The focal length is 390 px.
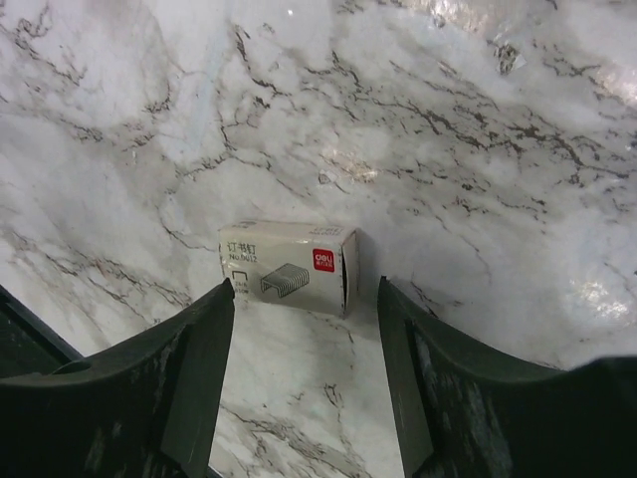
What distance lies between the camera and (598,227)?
0.372 ft

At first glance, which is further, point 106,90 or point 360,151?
point 106,90

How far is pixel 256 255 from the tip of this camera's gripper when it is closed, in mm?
24

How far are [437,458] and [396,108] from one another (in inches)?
3.94

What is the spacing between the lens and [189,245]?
19.1 cm

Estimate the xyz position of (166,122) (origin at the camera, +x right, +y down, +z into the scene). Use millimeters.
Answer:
(-68, -52, 171)

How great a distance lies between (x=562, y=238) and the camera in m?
0.12

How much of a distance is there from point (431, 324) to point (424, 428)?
2.7 cm

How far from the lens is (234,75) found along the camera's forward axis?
0.15 m

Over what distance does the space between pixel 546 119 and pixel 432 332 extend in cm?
7.0

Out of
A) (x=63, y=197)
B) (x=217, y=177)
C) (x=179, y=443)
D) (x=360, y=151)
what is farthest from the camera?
(x=63, y=197)

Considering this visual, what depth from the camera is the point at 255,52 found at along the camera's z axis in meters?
0.14

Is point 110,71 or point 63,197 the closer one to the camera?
point 110,71

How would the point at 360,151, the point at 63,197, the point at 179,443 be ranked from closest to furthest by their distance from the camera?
the point at 179,443
the point at 360,151
the point at 63,197

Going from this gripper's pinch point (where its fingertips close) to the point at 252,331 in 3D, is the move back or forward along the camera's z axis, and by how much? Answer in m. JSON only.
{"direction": "forward", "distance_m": 0.043}

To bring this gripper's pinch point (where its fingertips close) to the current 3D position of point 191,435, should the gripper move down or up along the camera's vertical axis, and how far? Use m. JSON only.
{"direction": "down", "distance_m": 0.030}

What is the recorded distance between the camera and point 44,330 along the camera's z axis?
295 mm

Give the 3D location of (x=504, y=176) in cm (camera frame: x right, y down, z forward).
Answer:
(5.6, -2.0, 12.0)

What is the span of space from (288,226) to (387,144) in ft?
0.16

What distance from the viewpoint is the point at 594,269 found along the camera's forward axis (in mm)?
117

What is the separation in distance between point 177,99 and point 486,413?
16.3 cm

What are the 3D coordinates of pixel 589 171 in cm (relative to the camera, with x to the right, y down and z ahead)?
(7.6, -2.0, 11.0)

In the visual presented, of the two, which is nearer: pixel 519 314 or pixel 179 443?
pixel 179 443

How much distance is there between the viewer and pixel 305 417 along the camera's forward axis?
0.20 metres

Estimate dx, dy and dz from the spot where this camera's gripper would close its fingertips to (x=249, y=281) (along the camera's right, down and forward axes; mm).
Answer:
(-23, -3, 9)

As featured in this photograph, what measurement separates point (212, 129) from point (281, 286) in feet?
0.23

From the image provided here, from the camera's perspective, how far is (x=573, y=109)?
0.11 metres
